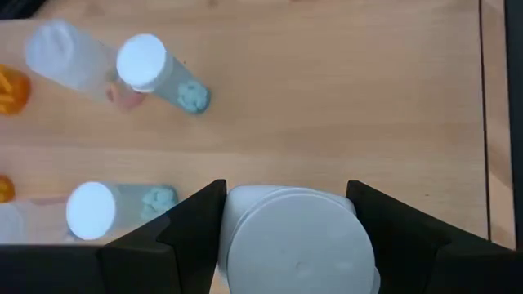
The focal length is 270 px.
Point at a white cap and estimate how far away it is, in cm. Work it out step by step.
Location: (144, 60)
Edge pixels: (124, 43), (163, 82)
Size in the image = √((163 - 124)² + (82 - 43)²) = 55 px
Physical size ≈ 2.8 cm
Depth = focal length · physical size / size in the image = 270 · 2.8 / 55 = 13.7 cm
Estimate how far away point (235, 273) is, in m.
0.071
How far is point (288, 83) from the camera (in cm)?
17.8
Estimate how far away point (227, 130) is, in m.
0.181
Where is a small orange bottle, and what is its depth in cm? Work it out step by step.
Location: (15, 82)
Edge pixels: (15, 69), (15, 113)
Size in the image = 113 - 69 = 44 px
Physical size ≈ 3.5 cm
Depth = focal length · physical size / size in the image = 270 · 3.5 / 44 = 21.5 cm
